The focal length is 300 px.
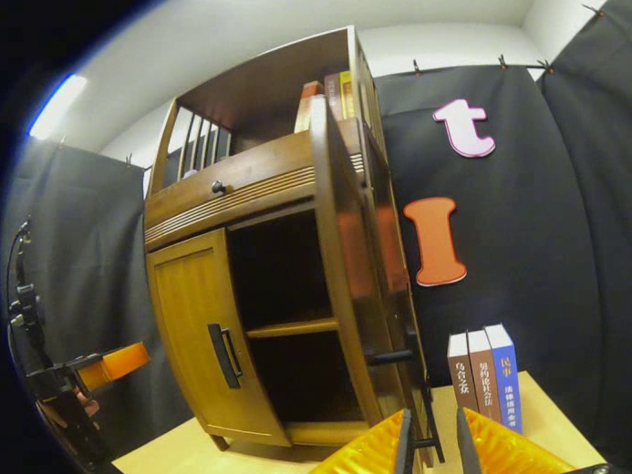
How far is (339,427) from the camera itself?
0.525 metres

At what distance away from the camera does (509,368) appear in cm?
36.2

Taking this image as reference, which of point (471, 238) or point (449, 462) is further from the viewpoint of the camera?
point (471, 238)

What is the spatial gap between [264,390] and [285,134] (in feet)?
3.092

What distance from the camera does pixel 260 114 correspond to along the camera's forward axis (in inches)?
41.03

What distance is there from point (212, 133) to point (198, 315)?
0.834 meters

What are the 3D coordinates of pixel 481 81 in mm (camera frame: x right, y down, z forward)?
(608, -794, 941)

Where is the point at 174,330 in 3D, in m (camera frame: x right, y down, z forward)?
(-0.362, 0.226, 0.618)

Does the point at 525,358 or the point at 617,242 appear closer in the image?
the point at 617,242

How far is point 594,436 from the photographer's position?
458 mm

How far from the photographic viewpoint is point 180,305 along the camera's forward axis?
612mm

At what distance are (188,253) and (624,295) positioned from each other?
48.23 inches

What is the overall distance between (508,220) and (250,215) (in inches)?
30.92

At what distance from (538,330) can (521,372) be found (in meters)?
0.175

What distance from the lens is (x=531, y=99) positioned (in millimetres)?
822

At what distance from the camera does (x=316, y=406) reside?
2.219 feet

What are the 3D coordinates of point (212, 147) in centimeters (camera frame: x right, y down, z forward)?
(-43.7, -39.9, 106.1)

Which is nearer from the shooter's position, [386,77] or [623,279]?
[623,279]

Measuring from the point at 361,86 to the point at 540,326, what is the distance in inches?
37.88

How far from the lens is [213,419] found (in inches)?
22.74

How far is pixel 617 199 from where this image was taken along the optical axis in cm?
53.6
